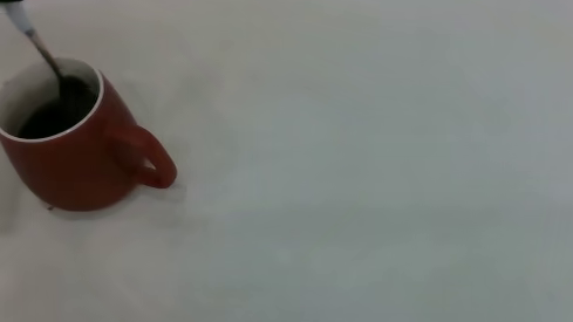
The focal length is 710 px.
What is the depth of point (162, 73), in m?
0.614
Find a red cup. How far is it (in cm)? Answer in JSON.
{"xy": [82, 169], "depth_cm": 51.1}
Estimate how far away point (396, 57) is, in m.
0.626
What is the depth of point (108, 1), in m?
0.655
